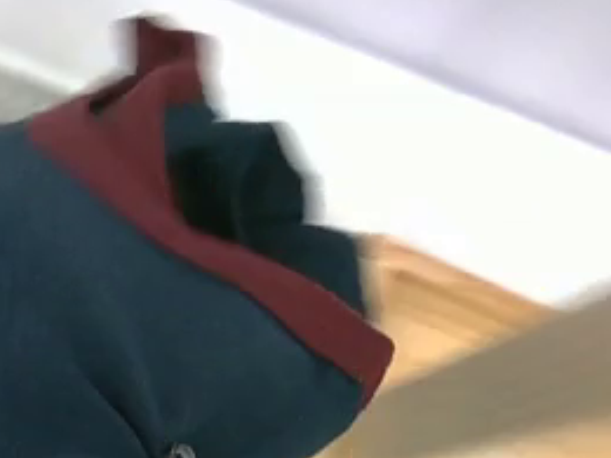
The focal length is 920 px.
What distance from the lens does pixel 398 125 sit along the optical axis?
60.6cm

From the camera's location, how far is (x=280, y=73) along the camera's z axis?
58.9 cm

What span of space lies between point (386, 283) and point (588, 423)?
0.787 feet

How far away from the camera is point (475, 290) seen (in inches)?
20.43

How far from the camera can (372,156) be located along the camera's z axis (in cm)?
59.1

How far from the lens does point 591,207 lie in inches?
24.98

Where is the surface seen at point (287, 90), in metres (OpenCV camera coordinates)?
(-0.013, -0.084, 0.586)

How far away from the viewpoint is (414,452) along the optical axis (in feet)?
1.221

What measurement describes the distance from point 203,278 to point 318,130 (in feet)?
1.428

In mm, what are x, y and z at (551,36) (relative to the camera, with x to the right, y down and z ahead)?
(138, -109, 581)

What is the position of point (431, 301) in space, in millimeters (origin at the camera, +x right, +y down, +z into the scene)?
(68, 42, 529)

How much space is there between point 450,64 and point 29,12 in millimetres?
264

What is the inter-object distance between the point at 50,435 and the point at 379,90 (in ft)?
1.626

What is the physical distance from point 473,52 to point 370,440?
0.927ft

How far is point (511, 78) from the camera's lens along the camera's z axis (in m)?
0.620

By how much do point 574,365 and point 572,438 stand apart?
0.022m

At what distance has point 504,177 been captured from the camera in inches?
24.39

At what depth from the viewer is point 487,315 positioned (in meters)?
0.530
